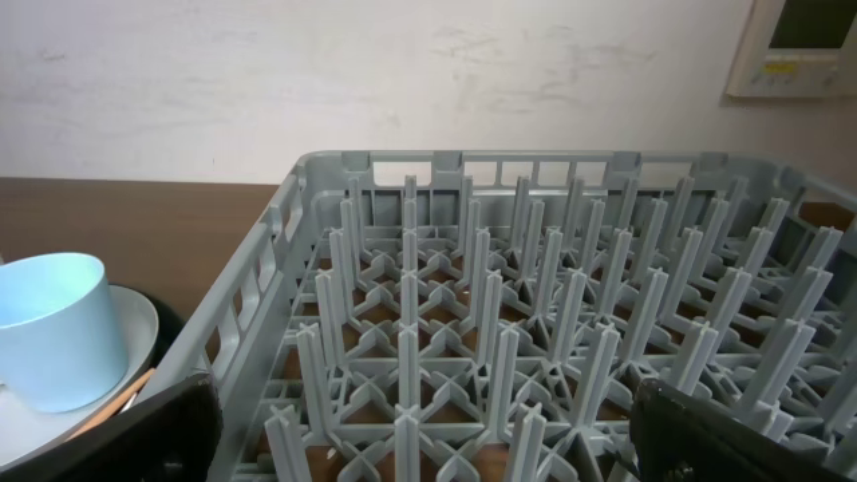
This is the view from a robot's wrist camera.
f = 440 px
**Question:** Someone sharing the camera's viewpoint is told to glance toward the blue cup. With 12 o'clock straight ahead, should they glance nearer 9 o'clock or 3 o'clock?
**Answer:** 9 o'clock.

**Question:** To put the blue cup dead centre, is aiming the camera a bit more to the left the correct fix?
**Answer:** Yes.

